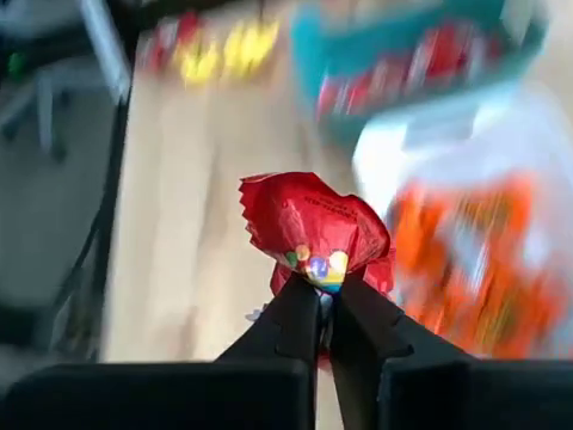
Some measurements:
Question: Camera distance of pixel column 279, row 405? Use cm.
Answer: 3.6 cm.

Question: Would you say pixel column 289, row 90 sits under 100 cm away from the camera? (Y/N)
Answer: Y.

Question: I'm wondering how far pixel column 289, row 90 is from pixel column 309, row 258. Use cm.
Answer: 39.3 cm.

